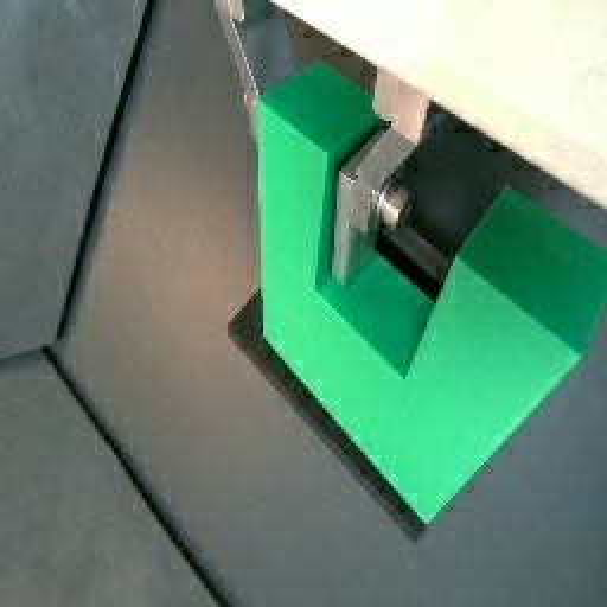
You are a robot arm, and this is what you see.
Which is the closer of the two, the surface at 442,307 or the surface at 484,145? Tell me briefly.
The surface at 442,307 is nearer the lens.
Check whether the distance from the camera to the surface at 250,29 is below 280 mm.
yes
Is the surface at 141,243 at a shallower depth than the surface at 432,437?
no
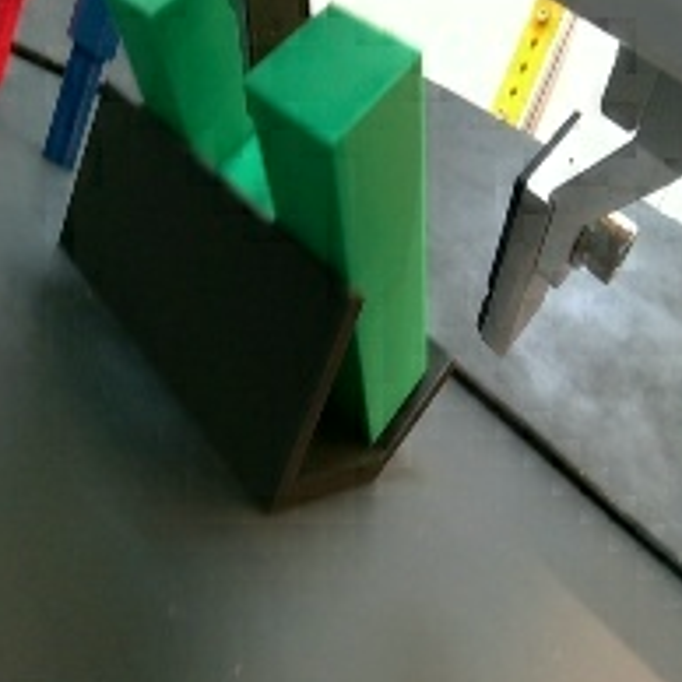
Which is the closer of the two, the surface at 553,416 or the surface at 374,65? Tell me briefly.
The surface at 374,65 is nearer the lens.
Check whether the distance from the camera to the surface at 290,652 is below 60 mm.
no
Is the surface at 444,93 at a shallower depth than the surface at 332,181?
no
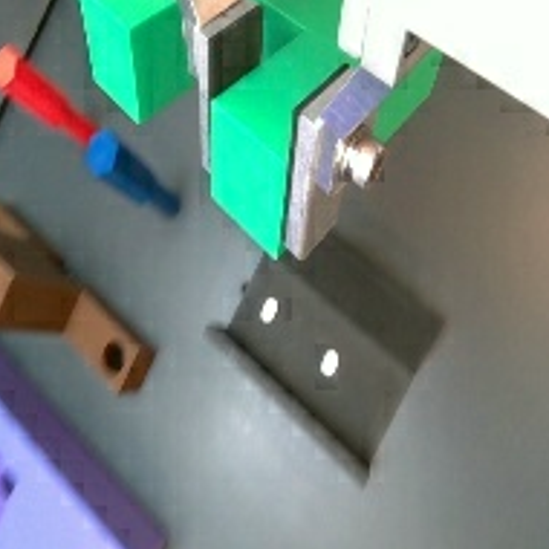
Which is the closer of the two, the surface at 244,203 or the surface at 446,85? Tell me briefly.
The surface at 244,203 is nearer the lens.
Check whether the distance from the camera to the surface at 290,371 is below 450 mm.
yes
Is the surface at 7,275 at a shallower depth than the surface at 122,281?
yes
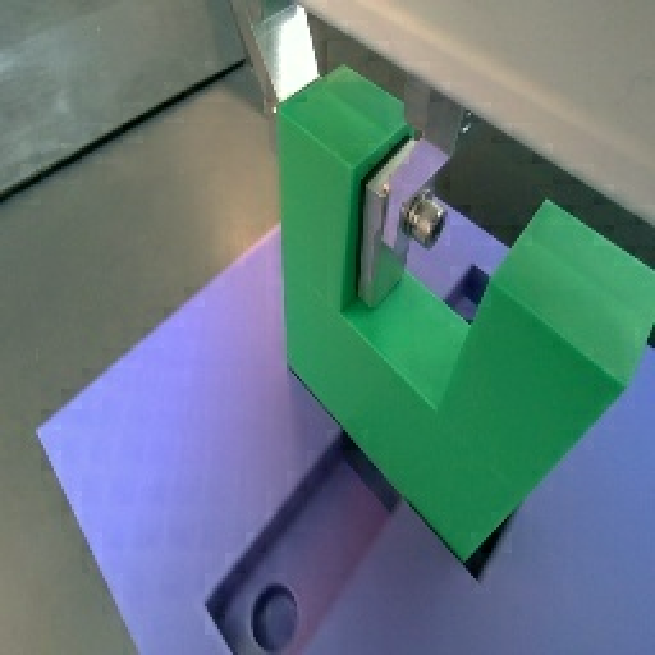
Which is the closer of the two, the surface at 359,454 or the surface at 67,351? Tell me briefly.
The surface at 359,454 is nearer the lens.
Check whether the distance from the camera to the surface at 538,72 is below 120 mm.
yes
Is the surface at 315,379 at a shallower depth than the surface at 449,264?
yes
